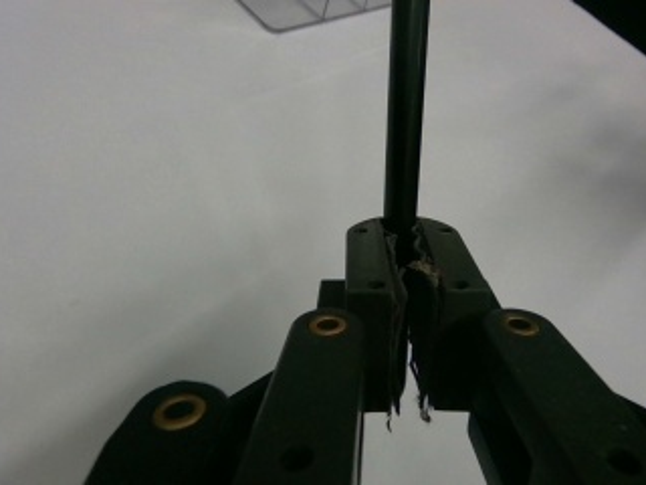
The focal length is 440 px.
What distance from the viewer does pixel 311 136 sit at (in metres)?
0.24

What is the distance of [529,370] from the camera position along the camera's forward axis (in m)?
0.06

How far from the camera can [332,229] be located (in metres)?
0.21

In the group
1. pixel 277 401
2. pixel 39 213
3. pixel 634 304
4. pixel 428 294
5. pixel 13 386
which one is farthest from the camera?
pixel 634 304

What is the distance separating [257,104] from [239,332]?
5.07 inches

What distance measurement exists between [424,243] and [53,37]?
22.6 centimetres

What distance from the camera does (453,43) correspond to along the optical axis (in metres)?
0.33

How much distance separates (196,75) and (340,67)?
8.9 cm

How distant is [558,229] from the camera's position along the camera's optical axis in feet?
0.81

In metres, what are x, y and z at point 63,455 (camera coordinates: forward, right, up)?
(0.136, -0.077, -0.063)

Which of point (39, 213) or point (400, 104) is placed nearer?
point (400, 104)

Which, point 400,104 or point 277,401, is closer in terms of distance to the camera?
point 277,401

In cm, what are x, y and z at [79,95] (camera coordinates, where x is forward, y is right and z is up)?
(21.1, -11.2, 6.8)

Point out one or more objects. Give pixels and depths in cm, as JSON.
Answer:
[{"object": "shaft", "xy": [404, 112], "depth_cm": 9.7}]

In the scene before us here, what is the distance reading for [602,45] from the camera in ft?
1.35

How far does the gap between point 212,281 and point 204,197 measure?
0.138ft

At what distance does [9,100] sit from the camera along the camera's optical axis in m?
0.20

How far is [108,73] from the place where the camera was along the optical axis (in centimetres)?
22.3
